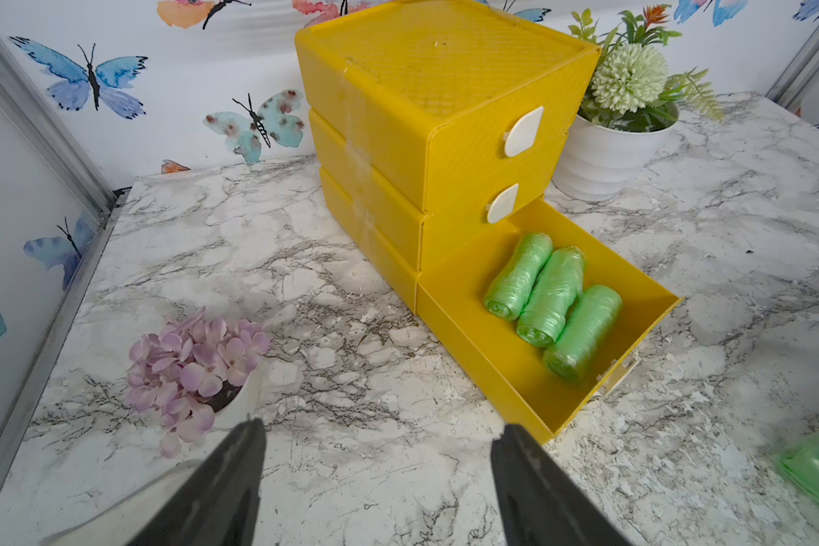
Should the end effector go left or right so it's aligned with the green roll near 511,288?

Right.

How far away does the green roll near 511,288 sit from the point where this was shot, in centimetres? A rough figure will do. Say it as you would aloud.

Thirty-seven centimetres.

